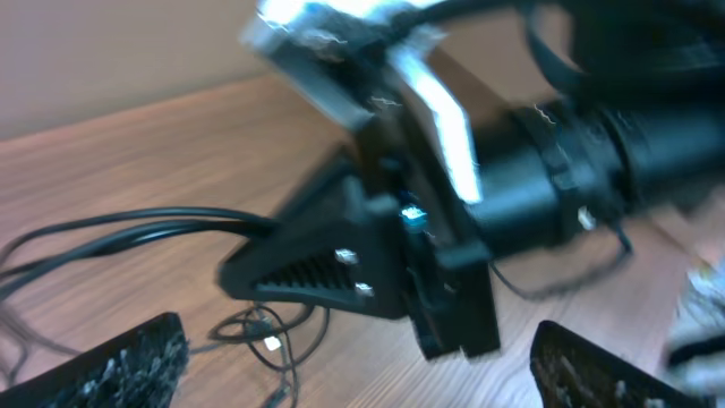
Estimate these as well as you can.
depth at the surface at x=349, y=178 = 5.2in
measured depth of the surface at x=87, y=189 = 17.7in
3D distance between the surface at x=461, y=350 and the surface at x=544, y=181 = 2.6in
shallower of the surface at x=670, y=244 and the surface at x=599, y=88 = the surface at x=599, y=88
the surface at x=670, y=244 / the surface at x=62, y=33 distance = 41.6in
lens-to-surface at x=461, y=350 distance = 5.3in
